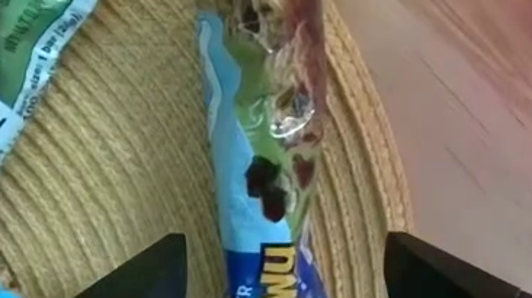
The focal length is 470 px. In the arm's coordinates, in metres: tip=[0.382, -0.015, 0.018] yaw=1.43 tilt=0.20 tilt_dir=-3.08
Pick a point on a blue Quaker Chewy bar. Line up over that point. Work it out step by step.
Blue Quaker Chewy bar: at (266, 196)
Where the gripper would land: (287, 246)
Gap right in the picture ≈ -0.005 m
Gap up in the picture ≈ 0.012 m
Picture right, in the arm's axes = (cos(yaw), sin(yaw)) = (cos(1.43), sin(1.43)) = (0.140, 0.990)
Picture up, in the arm's axes = (-sin(yaw), cos(yaw)) = (-0.990, 0.140)
Move = gap right · picture right + gap up · picture up = -0.005 · (0.140, 0.990) + 0.012 · (-0.990, 0.140) = (-0.013, -0.003) m
Goal = tip + move = (0.382, -0.015) + (-0.013, -0.003) = (0.369, -0.018) m
Length of the move = √((-0.013)² + (-0.003)²) = 0.013 m
Already lined up (within 0.02 m)? 0.013 < 0.02, so yes
